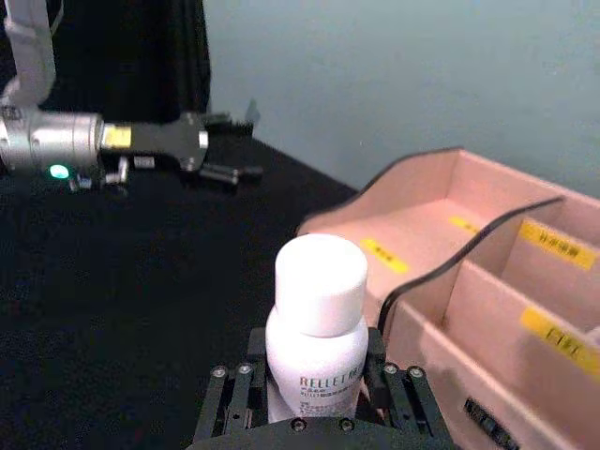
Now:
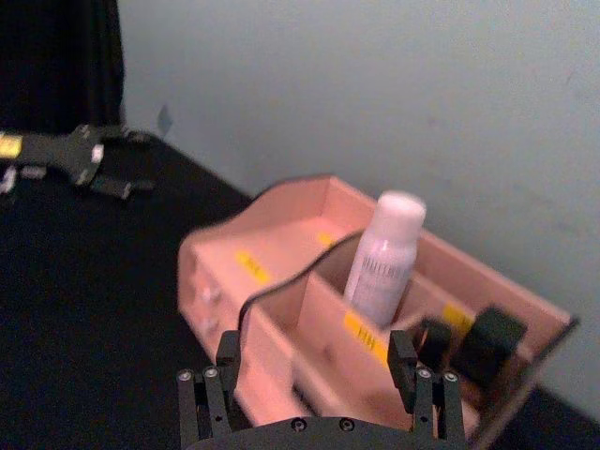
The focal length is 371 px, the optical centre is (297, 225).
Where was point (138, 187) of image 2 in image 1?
[246, 173]
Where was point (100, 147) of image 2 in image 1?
[205, 134]
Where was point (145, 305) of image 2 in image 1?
[258, 301]
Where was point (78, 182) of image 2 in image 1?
[188, 169]
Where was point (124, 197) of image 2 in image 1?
[234, 182]
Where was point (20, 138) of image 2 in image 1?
[129, 128]
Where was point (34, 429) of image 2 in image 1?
[163, 433]
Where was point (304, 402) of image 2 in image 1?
[487, 425]
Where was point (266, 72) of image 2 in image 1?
[366, 46]
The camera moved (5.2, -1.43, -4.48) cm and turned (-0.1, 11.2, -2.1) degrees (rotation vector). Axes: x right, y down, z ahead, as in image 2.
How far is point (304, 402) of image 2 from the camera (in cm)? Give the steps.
In image 1: (487, 425)
Lens distortion: small
Corrected for the turn = (487, 425) rotated by (0.1, -11.2, 2.1) degrees = (396, 415)
Disparity in x = 396 - 304 = 92 px
Pixels from centre = 396 - 297 = 99 px
Depth = (focal length × move right - pixels from centre × move ahead) / disparity = (371 × 5.2 - 99 × (-4.48)) / 92 = (1929.2 - (-443.52)) / 92 = 2372.72 / 92 = 25.8 cm
